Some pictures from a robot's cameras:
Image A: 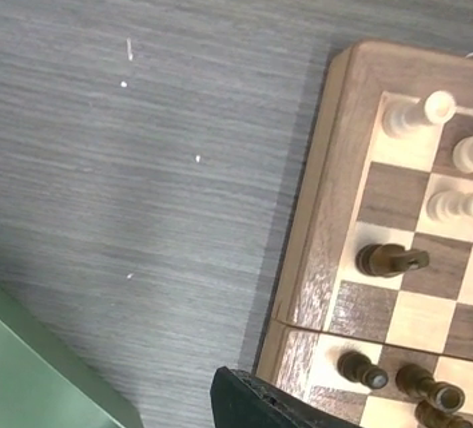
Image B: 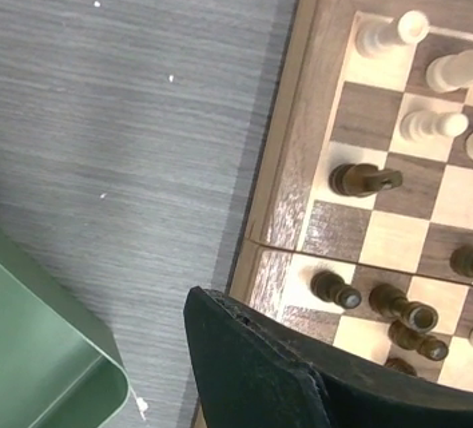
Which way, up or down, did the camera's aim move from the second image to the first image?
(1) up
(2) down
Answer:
(1)
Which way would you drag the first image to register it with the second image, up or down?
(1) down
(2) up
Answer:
(2)
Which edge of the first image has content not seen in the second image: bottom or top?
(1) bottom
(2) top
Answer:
(2)
